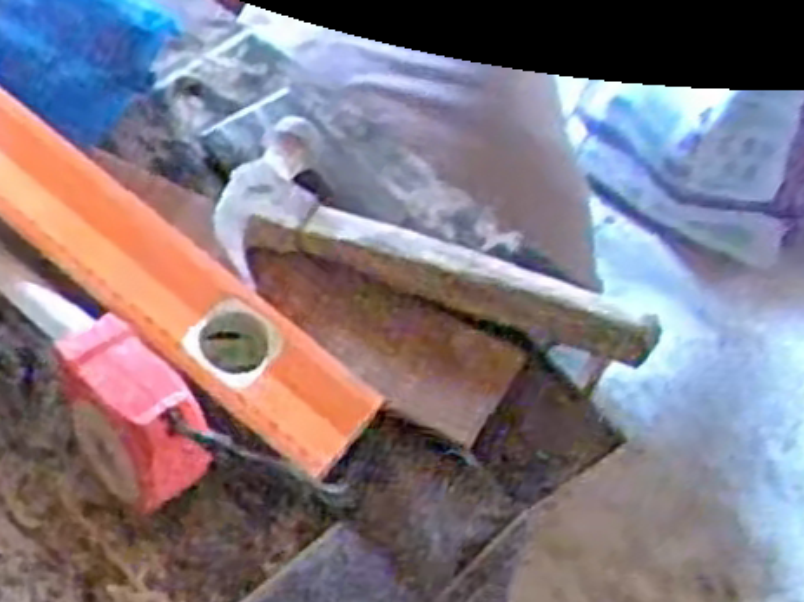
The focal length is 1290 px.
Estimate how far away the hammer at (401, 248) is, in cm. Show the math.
Edge pixels: (262, 151), (642, 364)
True size across the line of sight ≈ 23.4 cm
Apparent size = √((642 - 262)² + (364 - 151)²) = 436 px
Depth = focal length × true size / apparent size = 1290 × 23.4 / 436 = 69.2 cm
